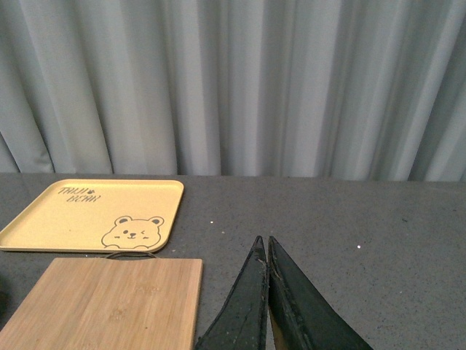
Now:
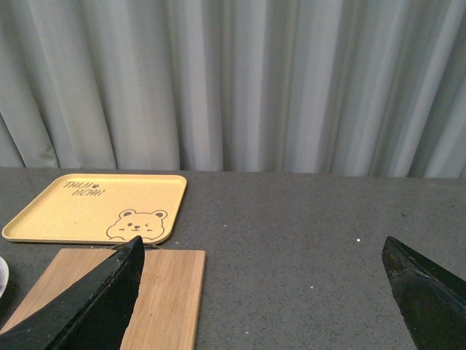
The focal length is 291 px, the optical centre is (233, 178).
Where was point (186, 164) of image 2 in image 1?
[183, 168]
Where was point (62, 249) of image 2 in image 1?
[55, 258]
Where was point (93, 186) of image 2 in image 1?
[88, 192]
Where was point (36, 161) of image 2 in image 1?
[30, 166]
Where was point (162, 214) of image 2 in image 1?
[159, 221]
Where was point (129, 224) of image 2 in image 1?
[125, 232]
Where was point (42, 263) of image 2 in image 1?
[35, 273]
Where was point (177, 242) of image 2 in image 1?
[173, 250]
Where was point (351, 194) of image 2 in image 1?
[351, 198]
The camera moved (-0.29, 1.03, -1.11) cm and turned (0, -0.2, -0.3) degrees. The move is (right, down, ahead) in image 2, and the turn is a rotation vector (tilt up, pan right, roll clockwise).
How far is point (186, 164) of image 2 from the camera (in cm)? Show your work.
In image 1: (183, 168)
Lens distortion: small
Without the rotation = (183, 168) rotated by (0, 0.2, 0.3) degrees = (184, 168)
Parallax in y = 168 - 164 = 4 px, too small to triangulate
Estimated depth ≈ 76.6 cm
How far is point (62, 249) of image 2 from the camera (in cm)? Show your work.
In image 1: (55, 258)
Lens distortion: small
Without the rotation = (55, 258) rotated by (0, 0.2, 0.3) degrees = (56, 257)
Parallax in y = 257 - 249 = 8 px, too small to triangulate
Estimated depth ≈ 47.9 cm
